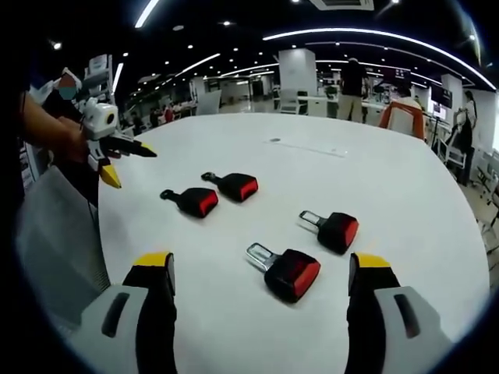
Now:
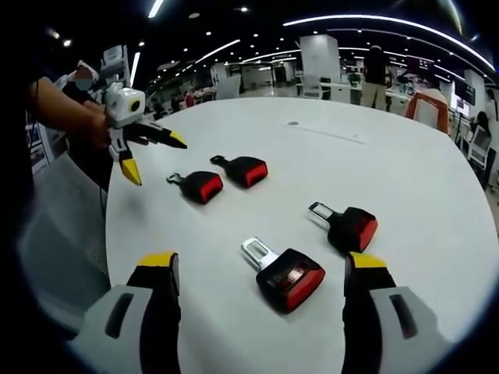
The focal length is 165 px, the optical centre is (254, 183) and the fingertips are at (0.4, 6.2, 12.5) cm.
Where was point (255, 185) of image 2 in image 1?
[247, 198]
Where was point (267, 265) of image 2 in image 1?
[271, 265]
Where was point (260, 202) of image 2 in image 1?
[255, 213]
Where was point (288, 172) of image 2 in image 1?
[275, 186]
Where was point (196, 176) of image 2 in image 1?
[192, 192]
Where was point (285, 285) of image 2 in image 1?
[291, 278]
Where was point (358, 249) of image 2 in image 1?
[344, 246]
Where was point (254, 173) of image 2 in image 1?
[247, 188]
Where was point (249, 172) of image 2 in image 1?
[242, 187]
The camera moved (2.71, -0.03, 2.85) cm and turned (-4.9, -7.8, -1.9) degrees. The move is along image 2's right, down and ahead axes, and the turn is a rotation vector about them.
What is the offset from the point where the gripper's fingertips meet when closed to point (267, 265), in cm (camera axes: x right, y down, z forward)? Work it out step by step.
Same point in image 1: (271, 265)
Lens distortion: small
With the camera's turn undone = (271, 265) rotated by (4.9, 7.8, 1.9) degrees = (291, 251)
Parallax in x = 291 - 267 = 24 px
Pixels from centre = 291 - 254 = 37 px
Depth = (focal length × move right - pixels from centre × move ahead) / parallax = (165 × 2.71 - 37 × 2.85) / 24 = (447.15 - 105.45) / 24 = 341.7 / 24 = 14.2 cm
Right of the camera ≈ 1.2 cm
Down from the camera ≈ 7.7 cm
From the fingertips = (right, down, depth) - fingertips = (1.2, 7.7, 14.2) - (0.4, 6.2, 12.5) = (0.8, 1.5, 1.7) cm
If I closed now, would that point be between the fingertips? no
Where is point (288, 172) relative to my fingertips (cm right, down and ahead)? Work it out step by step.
Same point in image 1: (275, 186)
Lens distortion: small
With the camera's turn undone = (275, 186) rotated by (4.9, 7.8, 1.9) degrees = (299, 173)
Parallax in x = 299 - 288 = 11 px
Pixels from centre = 299 - 254 = 45 px
Depth = (focal length × move right - pixels from centre × move ahead) / parallax = (165 × 2.71 - 45 × 2.85) / 11 = (447.15 - 128.25) / 11 = 318.9 / 11 = 29.0 cm
Right of the camera = (x - centre x) × depth / focal length = (288 - 254) × 29.0 / 165 = 6.0 cm
Down from the camera = (y - centre y) × depth / focal length = (172 - 183) × 29.0 / 165 = -1.9 cm
From the fingertips = (right, down, depth) - fingertips = (6.0, -1.9, 29.0) - (0.4, 6.2, 12.5) = (5.6, -8.1, 16.5) cm
If I closed now, would that point be between the fingertips? no
